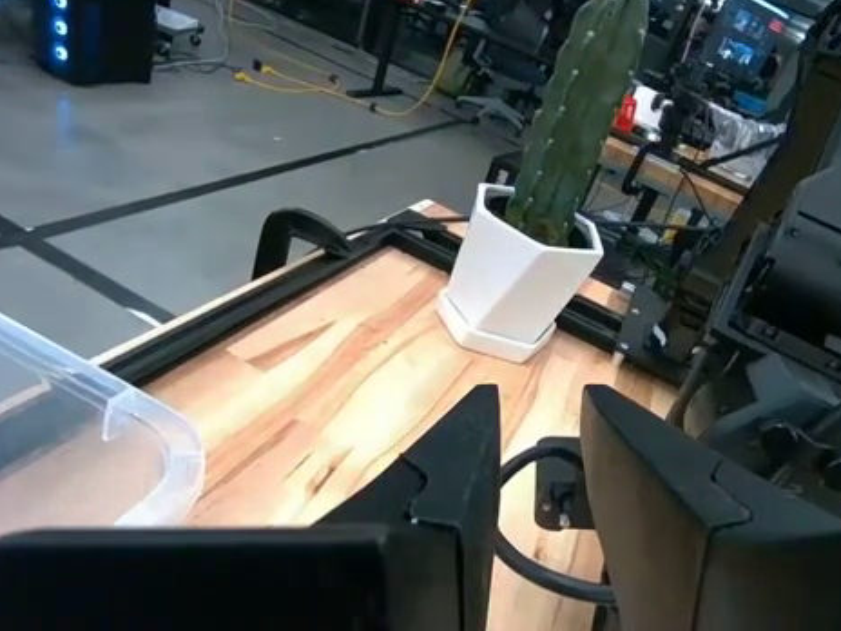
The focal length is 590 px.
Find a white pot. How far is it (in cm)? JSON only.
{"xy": [522, 292], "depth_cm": 56.1}
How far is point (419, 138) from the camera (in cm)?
418.7
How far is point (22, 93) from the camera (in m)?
2.73
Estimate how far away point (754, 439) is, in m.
0.22
